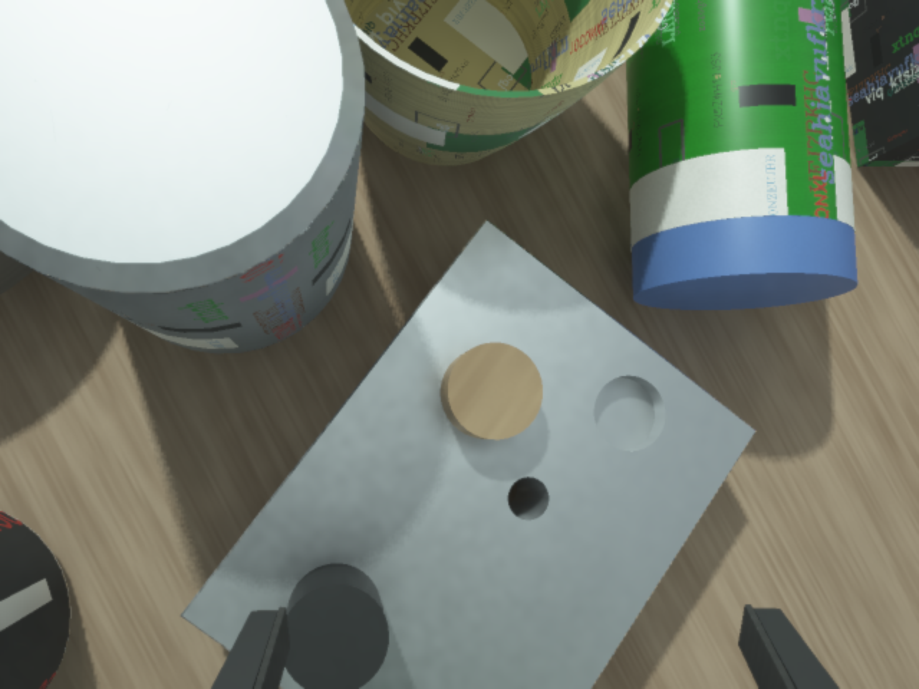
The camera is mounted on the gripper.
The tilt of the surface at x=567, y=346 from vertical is 90 degrees.
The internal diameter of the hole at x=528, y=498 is 1.1 cm.
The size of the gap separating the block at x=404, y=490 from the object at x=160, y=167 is 2.2 cm.
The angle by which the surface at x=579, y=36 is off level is 79 degrees.
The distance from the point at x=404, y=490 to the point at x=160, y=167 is 10.5 cm.
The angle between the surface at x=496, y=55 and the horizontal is 0 degrees.
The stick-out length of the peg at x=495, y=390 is 1.3 cm.
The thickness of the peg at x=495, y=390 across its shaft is 2.4 cm.
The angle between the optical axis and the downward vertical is 11 degrees.
